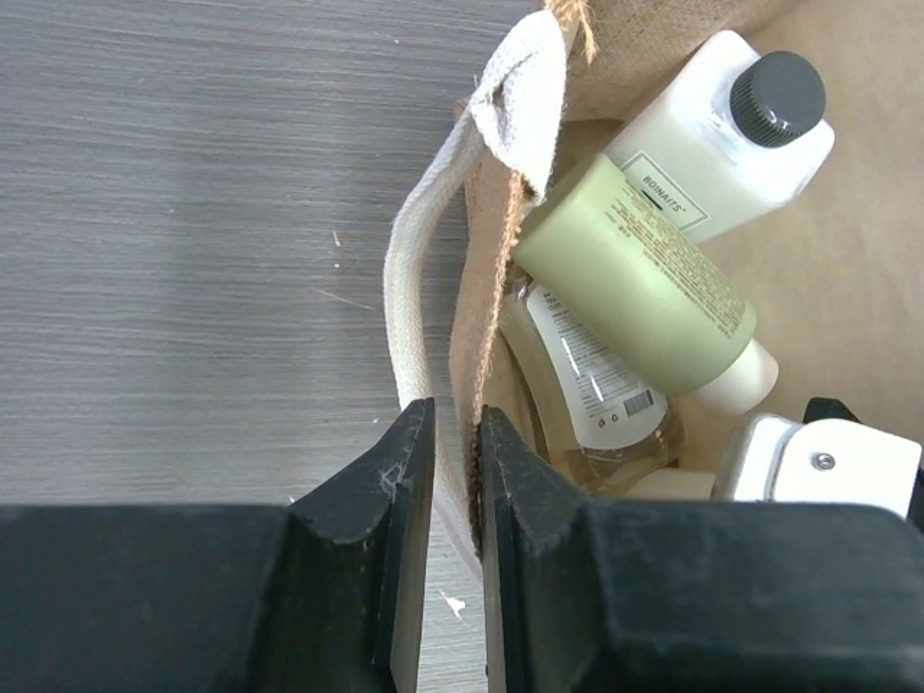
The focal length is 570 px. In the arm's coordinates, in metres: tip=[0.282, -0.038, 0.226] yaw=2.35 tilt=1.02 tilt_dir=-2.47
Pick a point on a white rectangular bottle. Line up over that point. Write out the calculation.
White rectangular bottle: at (708, 137)
Spot straight below the gripper: (397, 416)
Offset right in the image ≈ 0.118 m
Offset up in the image ≈ 0.118 m
Image right, in the arm's axes = (cos(yaw), sin(yaw)) = (cos(2.35), sin(2.35)) = (-0.703, 0.711)
Image up, in the arm's axes = (-sin(yaw), cos(yaw)) = (-0.711, -0.703)
Move = offset right * image right + offset up * image up = 0.118 * (-0.703, 0.711) + 0.118 * (-0.711, -0.703) = (-0.167, 0.001) m
Goal = tip + move = (0.282, -0.038) + (-0.167, 0.001) = (0.115, -0.037) m
Length of the move = sqrt((-0.167)^2 + 0.001^2) = 0.167 m
Lined up already (within 0.02 m)? 0.167 >= 0.02, so no
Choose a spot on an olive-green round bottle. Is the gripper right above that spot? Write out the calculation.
Olive-green round bottle: at (635, 276)
Spot straight below the gripper: (397, 416)
Offset right in the image ≈ 0.104 m
Offset up in the image ≈ 0.067 m
Image right, in the arm's axes = (cos(yaw), sin(yaw)) = (cos(2.35), sin(2.35)) = (-0.703, 0.711)
Image up, in the arm's axes = (-sin(yaw), cos(yaw)) = (-0.711, -0.703)
Move = offset right * image right + offset up * image up = 0.104 * (-0.703, 0.711) + 0.067 * (-0.711, -0.703) = (-0.121, 0.027) m
Goal = tip + move = (0.282, -0.038) + (-0.121, 0.027) = (0.161, -0.011) m
Length of the move = sqrt((-0.121)^2 + 0.027^2) = 0.124 m
Lined up (within 0.02 m)? 0.124 >= 0.02, so no
